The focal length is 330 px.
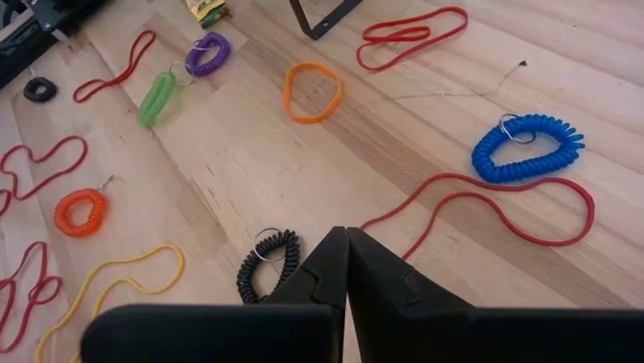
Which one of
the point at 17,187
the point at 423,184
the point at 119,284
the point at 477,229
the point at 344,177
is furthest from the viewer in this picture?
the point at 17,187

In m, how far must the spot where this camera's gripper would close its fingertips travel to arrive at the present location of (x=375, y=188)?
0.118

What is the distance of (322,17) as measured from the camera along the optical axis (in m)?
0.313

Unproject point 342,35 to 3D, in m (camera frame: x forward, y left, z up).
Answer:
(0.295, -0.021, 0.134)

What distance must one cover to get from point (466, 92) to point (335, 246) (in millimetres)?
194

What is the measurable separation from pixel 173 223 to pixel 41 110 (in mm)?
302

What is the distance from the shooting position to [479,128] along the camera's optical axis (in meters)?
0.217

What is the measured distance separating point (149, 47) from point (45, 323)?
0.306 m

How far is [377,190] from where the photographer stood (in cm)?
22.2

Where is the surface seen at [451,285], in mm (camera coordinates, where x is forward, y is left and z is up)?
(183, -74, -57)

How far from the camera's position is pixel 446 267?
0.618 ft

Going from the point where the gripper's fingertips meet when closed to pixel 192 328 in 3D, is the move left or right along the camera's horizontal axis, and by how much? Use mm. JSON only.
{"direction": "left", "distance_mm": 24}

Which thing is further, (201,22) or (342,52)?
(201,22)

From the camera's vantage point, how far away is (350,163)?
237 millimetres

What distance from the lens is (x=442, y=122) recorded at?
0.228 m

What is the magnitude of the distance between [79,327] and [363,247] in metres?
0.275

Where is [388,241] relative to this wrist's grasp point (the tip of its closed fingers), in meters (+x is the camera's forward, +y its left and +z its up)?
(0.096, -0.033, -0.018)

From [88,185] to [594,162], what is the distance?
0.411 meters

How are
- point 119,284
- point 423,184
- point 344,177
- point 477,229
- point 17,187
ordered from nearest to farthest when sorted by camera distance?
1. point 477,229
2. point 423,184
3. point 344,177
4. point 119,284
5. point 17,187

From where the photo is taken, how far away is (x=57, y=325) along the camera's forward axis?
10.20 inches

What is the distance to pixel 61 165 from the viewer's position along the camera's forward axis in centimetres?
34.6

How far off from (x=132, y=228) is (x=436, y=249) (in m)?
0.245

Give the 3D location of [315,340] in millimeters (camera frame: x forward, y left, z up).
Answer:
(34, 0, -16)

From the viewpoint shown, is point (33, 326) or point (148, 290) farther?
point (33, 326)

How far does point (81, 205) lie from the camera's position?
308 millimetres

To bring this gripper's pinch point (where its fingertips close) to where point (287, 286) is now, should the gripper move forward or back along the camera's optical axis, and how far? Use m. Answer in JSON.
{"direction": "back", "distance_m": 0.044}

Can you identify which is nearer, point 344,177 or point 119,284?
point 344,177
